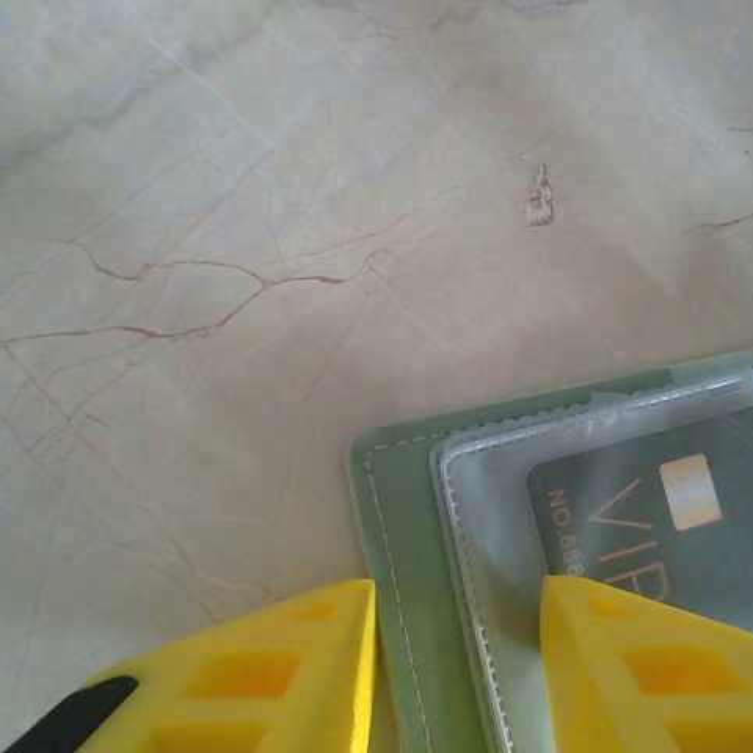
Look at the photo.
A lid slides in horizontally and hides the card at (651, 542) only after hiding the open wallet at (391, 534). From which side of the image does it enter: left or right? left
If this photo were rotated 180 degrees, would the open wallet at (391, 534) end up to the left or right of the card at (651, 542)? right
